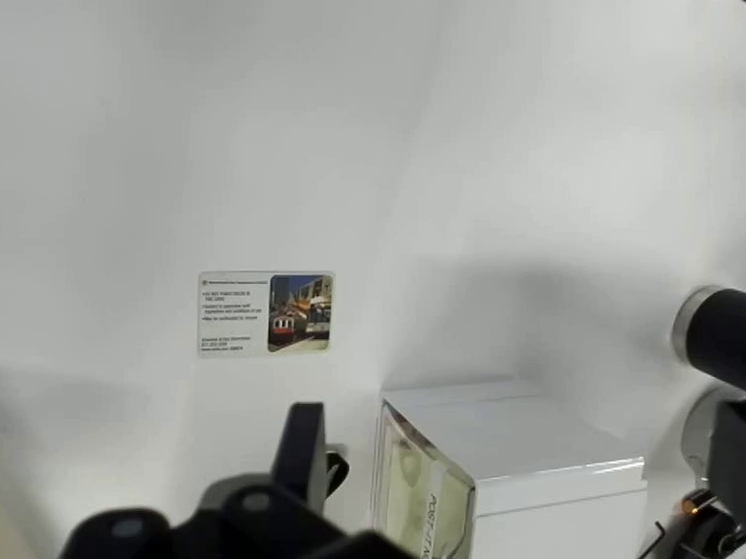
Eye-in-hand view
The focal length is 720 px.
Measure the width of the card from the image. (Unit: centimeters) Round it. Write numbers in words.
five centimetres
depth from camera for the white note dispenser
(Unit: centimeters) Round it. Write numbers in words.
forty centimetres
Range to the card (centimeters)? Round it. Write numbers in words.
forty-five centimetres
